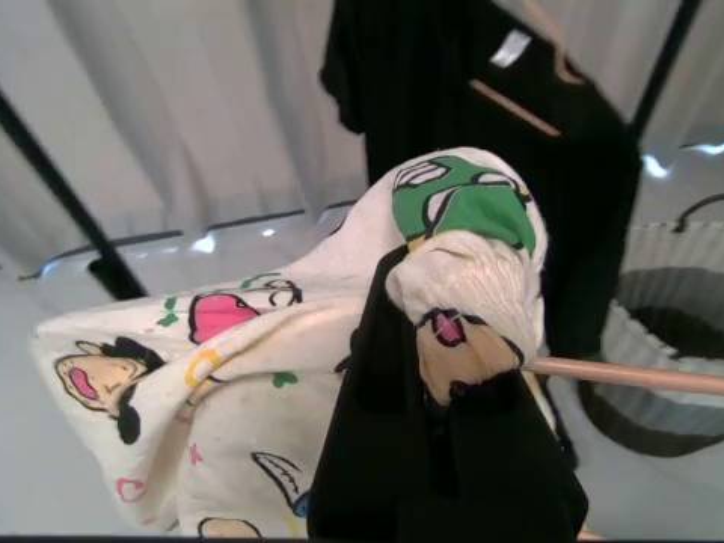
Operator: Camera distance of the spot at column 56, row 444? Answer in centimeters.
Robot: I'd estimate 125.1 centimeters.
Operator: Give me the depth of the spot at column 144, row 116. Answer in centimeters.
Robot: Somewhere near 124.1 centimeters.
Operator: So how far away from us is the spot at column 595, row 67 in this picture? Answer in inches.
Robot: Looks like 52.8 inches.
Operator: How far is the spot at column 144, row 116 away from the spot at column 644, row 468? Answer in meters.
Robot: Roughly 1.468 meters in a straight line.
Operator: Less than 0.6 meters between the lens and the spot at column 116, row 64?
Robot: No
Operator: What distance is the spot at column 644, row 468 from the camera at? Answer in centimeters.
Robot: The spot at column 644, row 468 sits about 109.0 centimeters away.
